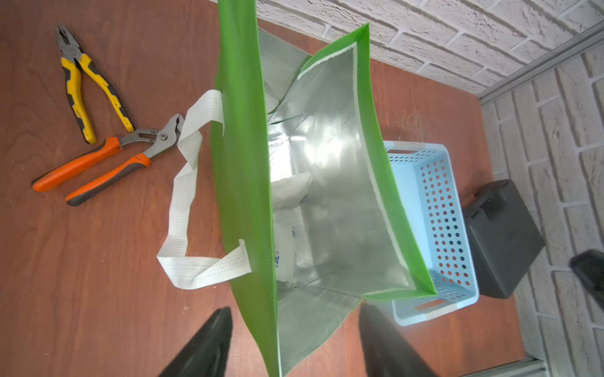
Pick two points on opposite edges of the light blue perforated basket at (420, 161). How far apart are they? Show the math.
Actual span: about 31.9 cm
Opposite edges: (427, 320), (435, 144)
Span in pixels = sqrt((435 - 427)^2 + (320 - 144)^2) = 176 px
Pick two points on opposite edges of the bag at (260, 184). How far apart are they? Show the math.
Actual span: about 23.2 cm
Opposite edges: (170, 208), (386, 153)
Span in pixels = sqrt((386 - 170)^2 + (208 - 153)^2) = 223 px
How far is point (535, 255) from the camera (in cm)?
52.9
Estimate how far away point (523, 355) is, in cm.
55.0
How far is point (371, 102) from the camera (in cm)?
21.9
